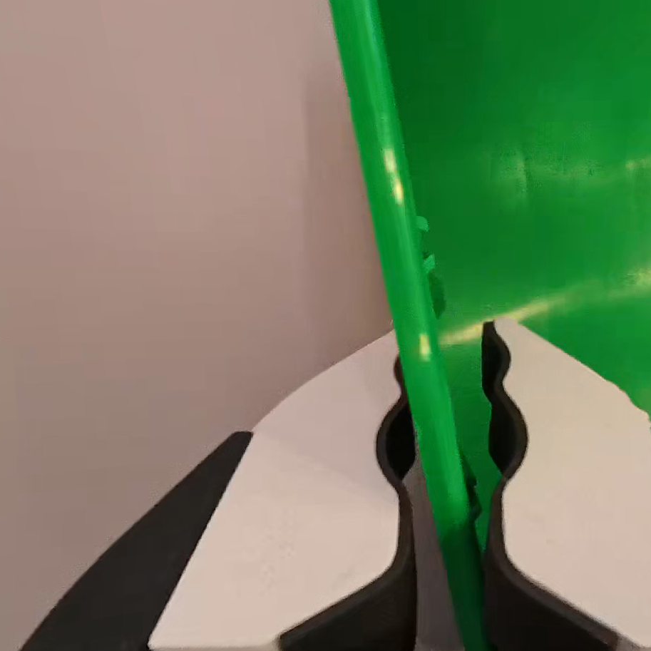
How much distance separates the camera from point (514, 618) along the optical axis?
64 mm

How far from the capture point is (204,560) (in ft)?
0.246

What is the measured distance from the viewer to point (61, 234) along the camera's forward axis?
0.726 feet

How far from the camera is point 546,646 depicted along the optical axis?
0.200 feet

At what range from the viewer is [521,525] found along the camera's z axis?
0.070 m

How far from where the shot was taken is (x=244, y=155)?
0.222 m

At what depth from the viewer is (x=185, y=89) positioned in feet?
0.747
